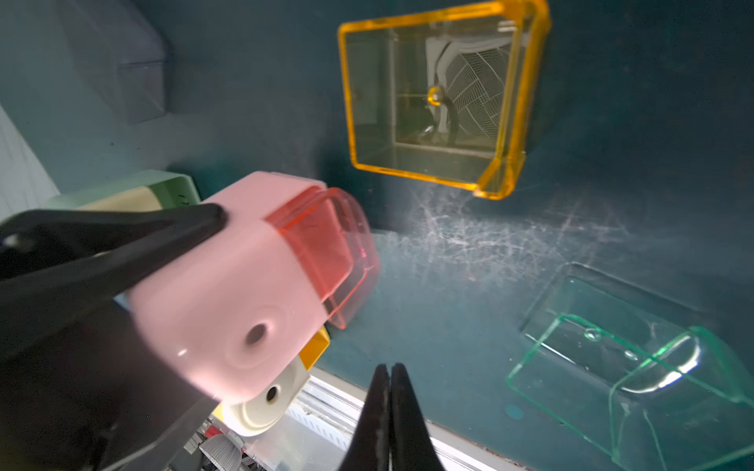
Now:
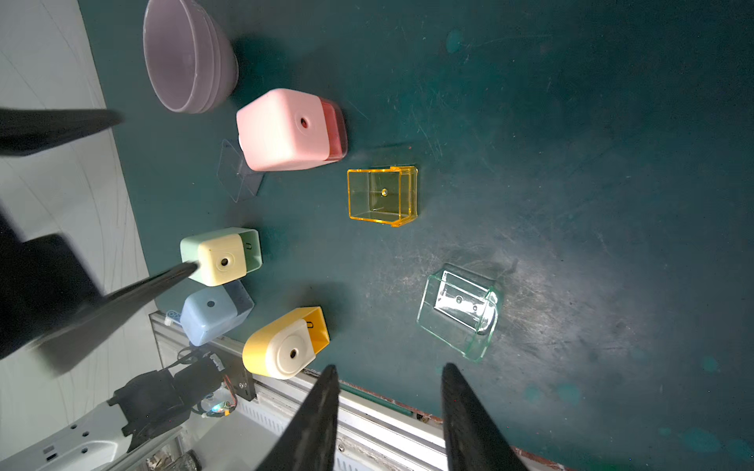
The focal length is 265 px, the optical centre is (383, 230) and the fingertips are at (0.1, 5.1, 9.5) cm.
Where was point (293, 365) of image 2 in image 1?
[272, 413]
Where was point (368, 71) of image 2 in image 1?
out of view
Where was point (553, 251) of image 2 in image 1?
out of view
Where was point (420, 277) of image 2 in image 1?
[504, 281]
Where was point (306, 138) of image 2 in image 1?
out of view
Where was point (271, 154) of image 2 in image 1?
out of view
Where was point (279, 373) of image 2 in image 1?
[248, 430]
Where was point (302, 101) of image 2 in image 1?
out of view
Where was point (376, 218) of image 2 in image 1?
[416, 170]
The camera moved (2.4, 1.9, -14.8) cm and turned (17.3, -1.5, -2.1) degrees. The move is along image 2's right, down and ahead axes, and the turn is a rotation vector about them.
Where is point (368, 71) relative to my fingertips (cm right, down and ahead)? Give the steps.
Same point in image 1: out of view, so can't triangulate
Depth by eye ≈ 25.2 cm
Right of the camera ≈ -1.4 cm
Down from the camera ≈ -14.1 cm
Offset = (right, down, depth) - fingertips = (-1.4, -14.1, 25.2) - (0.1, 5.1, 9.5) = (-1.5, -19.2, 15.7) cm
Between the fingers? no
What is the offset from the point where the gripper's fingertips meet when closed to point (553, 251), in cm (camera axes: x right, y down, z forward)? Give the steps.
Same point in image 1: out of view, so can't triangulate
Depth by eye ≈ 20.0 cm
Right of the camera = (x - centre x) · depth / focal length = (553 - 383) · 20.0 / 265 = 12.8 cm
Down from the camera = (y - centre y) · depth / focal length = (251 - 230) · 20.0 / 265 = 1.6 cm
Offset = (right, down, depth) - fingertips = (12.8, 1.6, 20.0) - (0.1, 5.1, 9.5) = (12.7, -3.5, 10.5) cm
Between the fingers? no
